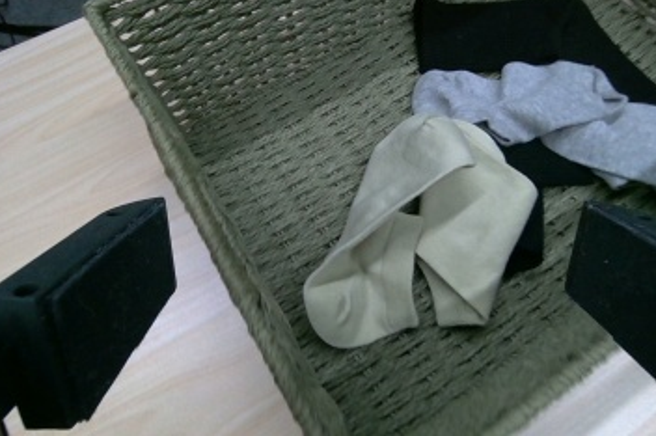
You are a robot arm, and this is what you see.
**Question:** The grey socks @ (563, 116) to the black cloth @ (507, 32), how far? Round it.
**Answer:** 10 centimeters

**Question:** Is the beige socks @ (433, 231) small enough across to fit a 5 centimeters opening? (yes/no)
**Answer:** No

**Question:** When you look at this photo, can you tell me which of the two, the grey socks @ (563, 116) or the black cloth @ (507, 32), is positioned farther away from the camera that took it?
**Answer:** The black cloth

**Question:** Estimate the distance between the camera and the beige socks @ (433, 231). Round it.
**Answer:** 25 centimeters

**Question:** How long is the beige socks @ (433, 231), measured along its longest visible side? Round it.
**Answer:** 15 centimeters

